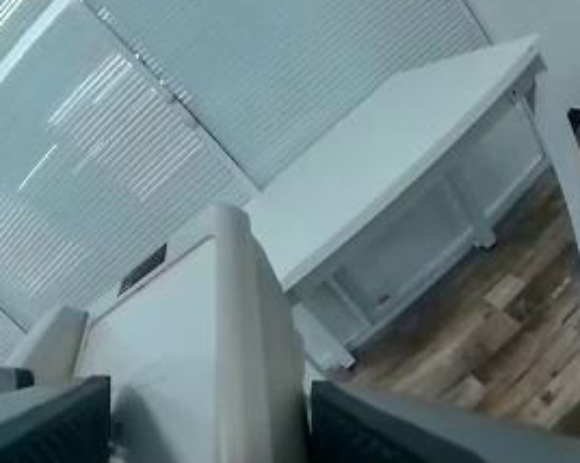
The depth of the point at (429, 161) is 21 inches.
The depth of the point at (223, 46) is 37 inches.
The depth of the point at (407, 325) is 50 inches.
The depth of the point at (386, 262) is 51 inches.
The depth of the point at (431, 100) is 26 inches.
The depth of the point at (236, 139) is 41 inches.
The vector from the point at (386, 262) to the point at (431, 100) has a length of 29 inches.
